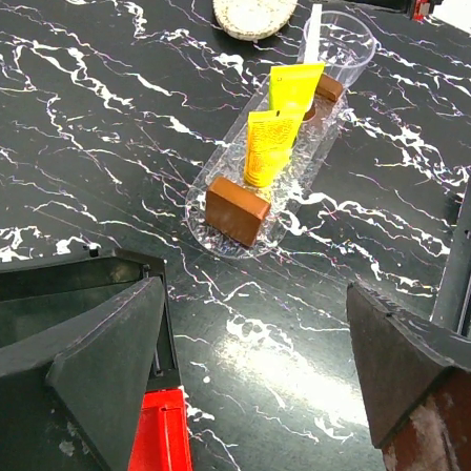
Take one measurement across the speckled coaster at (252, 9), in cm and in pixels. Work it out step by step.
True size ≈ 11.2 cm
Edge pixels: (214, 11), (293, 11)
Size in the image = 293 − 214 = 79 px
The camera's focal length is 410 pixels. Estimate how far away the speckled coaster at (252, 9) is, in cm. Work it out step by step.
Distance = focal length × true size ÷ size in the image = 410 × 11.2 ÷ 79 = 58.1 cm
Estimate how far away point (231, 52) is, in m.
0.545
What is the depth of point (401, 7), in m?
0.316
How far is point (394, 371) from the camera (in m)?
0.099
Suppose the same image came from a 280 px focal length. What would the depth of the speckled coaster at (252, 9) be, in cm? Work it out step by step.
Distance = focal length × true size ÷ size in the image = 280 × 11.2 ÷ 79 = 39.7 cm
